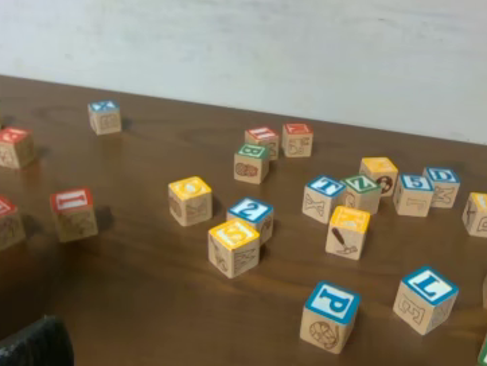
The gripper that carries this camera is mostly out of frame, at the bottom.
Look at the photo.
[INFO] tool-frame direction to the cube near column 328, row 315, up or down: Down.
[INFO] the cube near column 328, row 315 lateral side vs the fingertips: Right.
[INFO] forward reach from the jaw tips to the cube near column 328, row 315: 15.1 cm.
